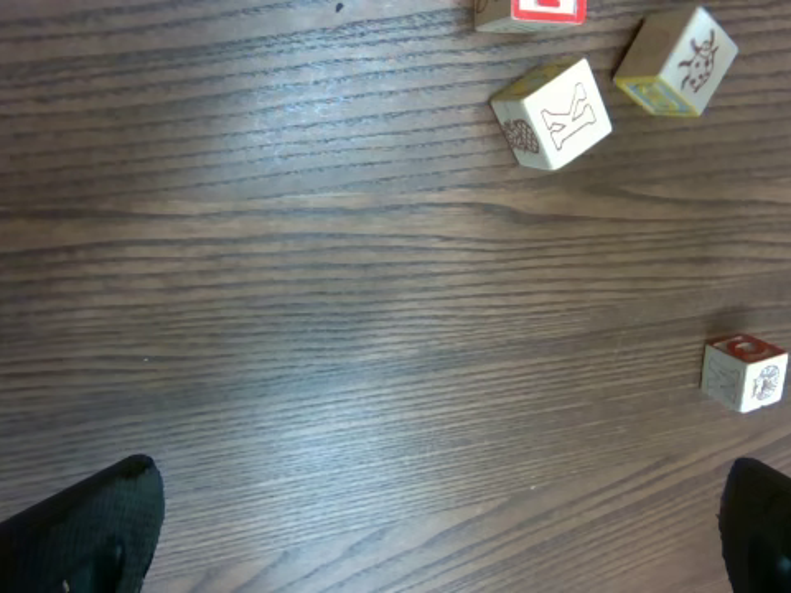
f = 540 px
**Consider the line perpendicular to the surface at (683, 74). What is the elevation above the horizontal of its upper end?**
89°

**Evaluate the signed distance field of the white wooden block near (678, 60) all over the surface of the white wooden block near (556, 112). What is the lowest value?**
25 mm

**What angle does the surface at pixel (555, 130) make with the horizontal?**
4°

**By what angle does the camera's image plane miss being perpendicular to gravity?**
24°

